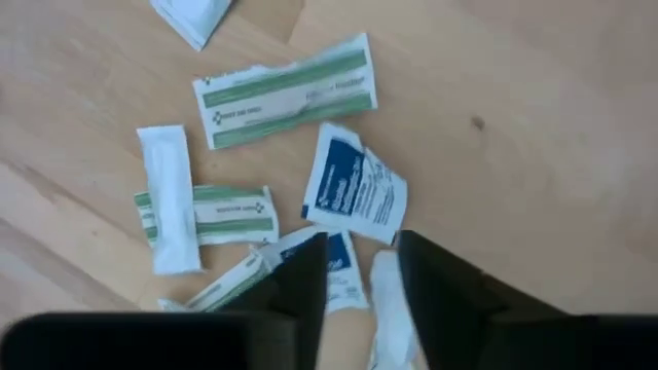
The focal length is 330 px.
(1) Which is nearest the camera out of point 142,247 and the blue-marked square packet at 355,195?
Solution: the blue-marked square packet at 355,195
